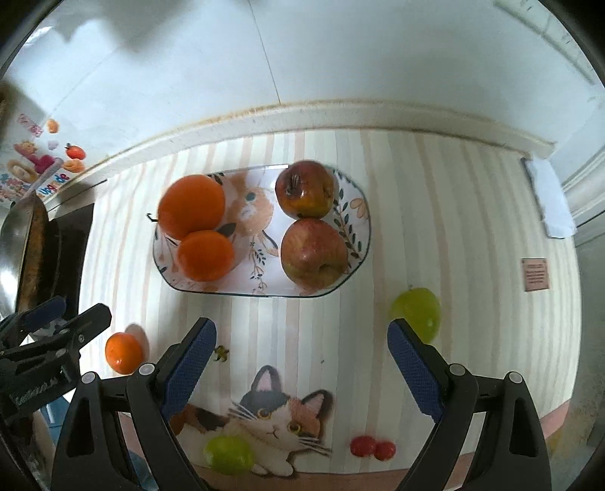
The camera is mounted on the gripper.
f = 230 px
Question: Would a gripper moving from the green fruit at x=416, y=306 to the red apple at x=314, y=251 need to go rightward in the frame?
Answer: No.

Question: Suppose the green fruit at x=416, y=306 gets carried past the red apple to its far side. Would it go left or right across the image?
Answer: Left.

